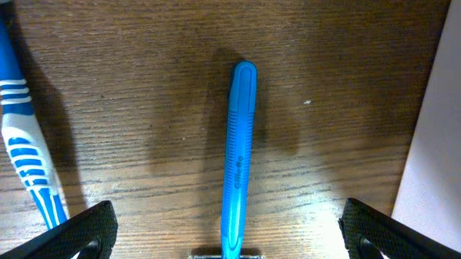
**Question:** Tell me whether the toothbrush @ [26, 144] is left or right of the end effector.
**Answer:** Left

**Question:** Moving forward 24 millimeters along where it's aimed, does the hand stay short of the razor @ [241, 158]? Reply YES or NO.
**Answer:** NO

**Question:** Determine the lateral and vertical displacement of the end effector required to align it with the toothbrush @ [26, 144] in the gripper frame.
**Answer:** 80 millimeters left and 27 millimeters up

